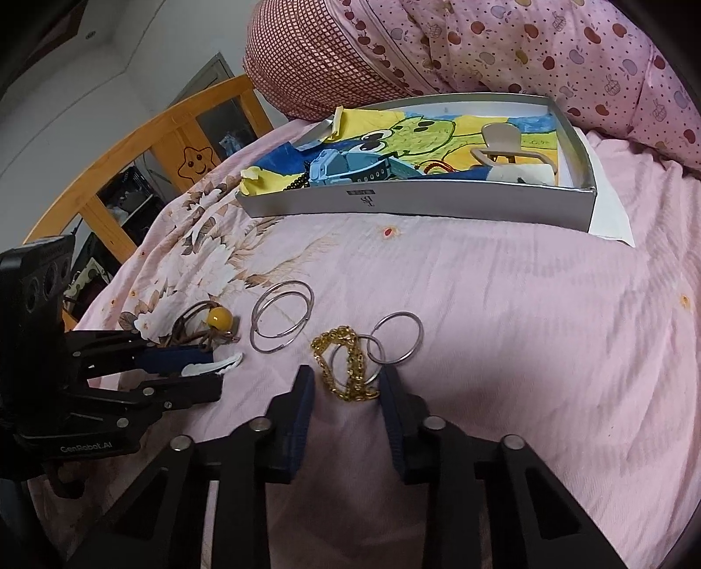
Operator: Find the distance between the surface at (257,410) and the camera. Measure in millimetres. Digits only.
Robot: 126
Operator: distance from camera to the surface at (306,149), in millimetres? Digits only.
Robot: 350
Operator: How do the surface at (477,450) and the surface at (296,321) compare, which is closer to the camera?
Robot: surface at (477,450)
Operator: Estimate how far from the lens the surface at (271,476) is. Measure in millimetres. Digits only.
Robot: 62
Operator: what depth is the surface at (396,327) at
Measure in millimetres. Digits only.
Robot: 131
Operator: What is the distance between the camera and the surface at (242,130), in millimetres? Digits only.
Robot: 1318
